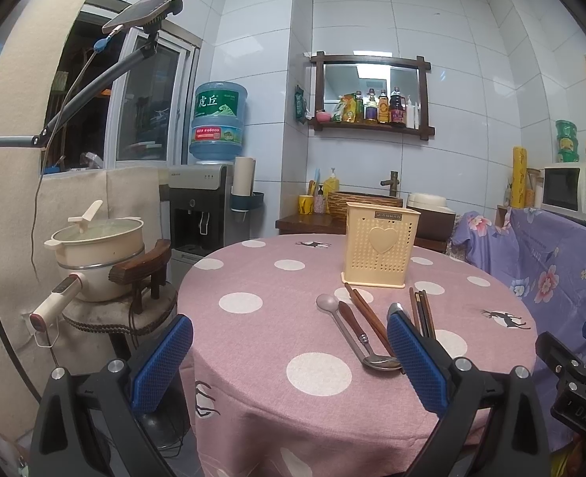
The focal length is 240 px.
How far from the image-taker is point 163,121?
101.9cm

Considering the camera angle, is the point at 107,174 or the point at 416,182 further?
the point at 416,182

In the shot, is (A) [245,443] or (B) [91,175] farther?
(B) [91,175]

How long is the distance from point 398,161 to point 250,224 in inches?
37.17

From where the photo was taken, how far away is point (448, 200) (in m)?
1.244

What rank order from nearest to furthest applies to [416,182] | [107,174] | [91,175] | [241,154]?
1. [91,175]
2. [107,174]
3. [241,154]
4. [416,182]

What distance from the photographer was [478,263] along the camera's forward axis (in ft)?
2.561

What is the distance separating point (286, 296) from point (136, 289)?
0.349 m

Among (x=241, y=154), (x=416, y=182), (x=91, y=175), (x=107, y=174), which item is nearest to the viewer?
(x=91, y=175)

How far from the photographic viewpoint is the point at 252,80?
1.080 meters

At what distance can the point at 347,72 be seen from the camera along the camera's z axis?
4.171ft

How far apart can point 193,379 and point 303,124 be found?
1.306m

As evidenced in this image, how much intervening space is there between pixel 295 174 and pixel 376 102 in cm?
66.3

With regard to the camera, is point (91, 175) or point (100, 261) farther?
point (91, 175)

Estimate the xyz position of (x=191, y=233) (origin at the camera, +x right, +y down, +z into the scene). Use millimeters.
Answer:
(-485, -25, 1087)

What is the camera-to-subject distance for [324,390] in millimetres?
204

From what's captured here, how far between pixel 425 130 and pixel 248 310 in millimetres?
1370

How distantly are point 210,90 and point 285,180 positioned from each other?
0.590m

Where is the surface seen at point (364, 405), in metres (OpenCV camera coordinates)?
(0.069, 0.157, 0.182)

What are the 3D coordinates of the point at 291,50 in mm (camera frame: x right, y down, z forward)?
(-2, -1010, 1014)

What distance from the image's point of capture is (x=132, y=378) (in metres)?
0.056

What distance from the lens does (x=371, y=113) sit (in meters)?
1.213

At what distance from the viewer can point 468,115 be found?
3.482 ft
